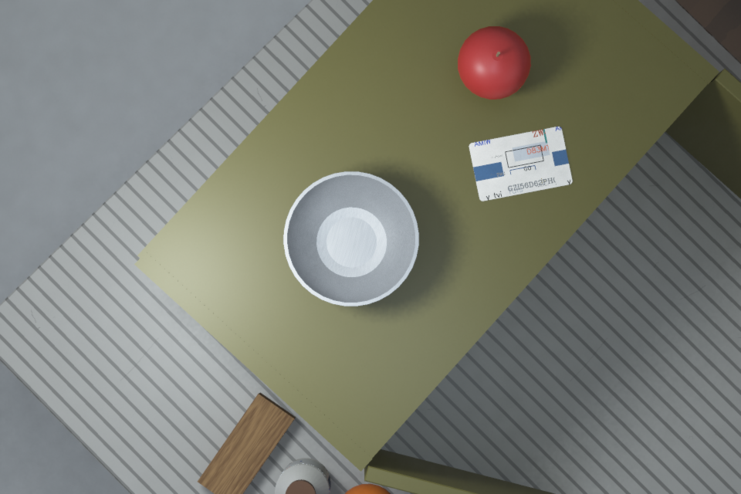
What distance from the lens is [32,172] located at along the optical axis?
2277 mm

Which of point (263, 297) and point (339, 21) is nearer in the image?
point (263, 297)

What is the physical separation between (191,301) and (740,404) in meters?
0.623

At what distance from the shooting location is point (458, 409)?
143.8 centimetres

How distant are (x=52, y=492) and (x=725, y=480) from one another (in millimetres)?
1227

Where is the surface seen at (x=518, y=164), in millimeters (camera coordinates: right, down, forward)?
(134, -75, 1209)

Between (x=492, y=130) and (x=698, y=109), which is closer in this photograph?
(x=492, y=130)

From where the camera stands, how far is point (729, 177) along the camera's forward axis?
1.424 m

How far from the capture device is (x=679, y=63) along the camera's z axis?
1.218 m

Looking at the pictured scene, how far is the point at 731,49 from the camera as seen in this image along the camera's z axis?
1.572 meters

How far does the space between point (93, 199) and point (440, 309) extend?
120.8 cm

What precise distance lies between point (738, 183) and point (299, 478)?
55.6 cm

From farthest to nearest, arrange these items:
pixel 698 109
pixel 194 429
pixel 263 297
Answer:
pixel 194 429
pixel 698 109
pixel 263 297

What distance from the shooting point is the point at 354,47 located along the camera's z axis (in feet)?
3.994

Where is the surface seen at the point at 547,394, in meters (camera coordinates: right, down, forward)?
(0.191, 0.160, 1.440)

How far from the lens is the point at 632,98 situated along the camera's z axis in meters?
1.215

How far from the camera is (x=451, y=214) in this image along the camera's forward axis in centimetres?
120.6

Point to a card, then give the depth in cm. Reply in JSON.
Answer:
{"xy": [520, 164], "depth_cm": 120.9}

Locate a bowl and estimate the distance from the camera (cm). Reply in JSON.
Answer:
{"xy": [351, 238], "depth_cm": 120.0}
